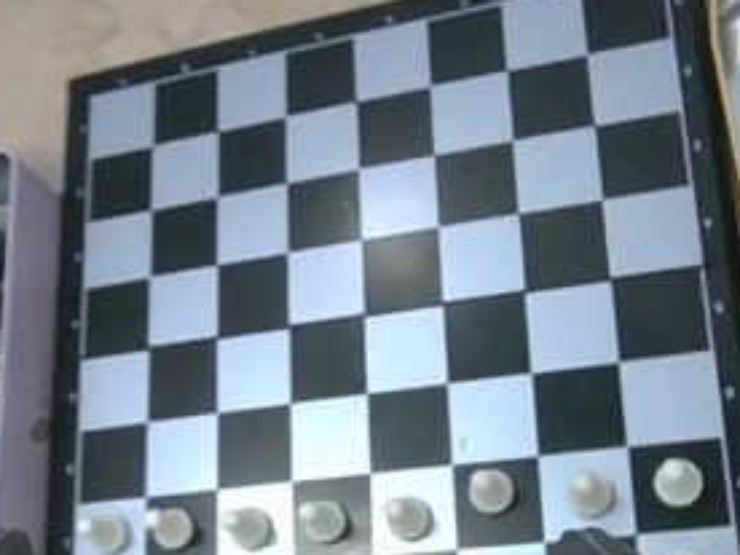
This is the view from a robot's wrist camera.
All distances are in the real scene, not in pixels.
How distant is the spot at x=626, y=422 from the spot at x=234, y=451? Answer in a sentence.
It comes to 0.151 meters.
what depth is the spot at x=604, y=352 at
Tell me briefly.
Estimated at 0.428 meters.
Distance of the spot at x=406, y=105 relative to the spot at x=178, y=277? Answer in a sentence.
My estimate is 0.118 meters.
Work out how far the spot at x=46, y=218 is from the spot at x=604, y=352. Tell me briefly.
Looks like 0.250 meters.
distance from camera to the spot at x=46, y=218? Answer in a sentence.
I'd say 0.517 meters.
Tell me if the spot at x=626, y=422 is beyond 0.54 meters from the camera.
Nope.
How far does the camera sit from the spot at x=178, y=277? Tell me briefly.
Estimated at 0.495 meters.
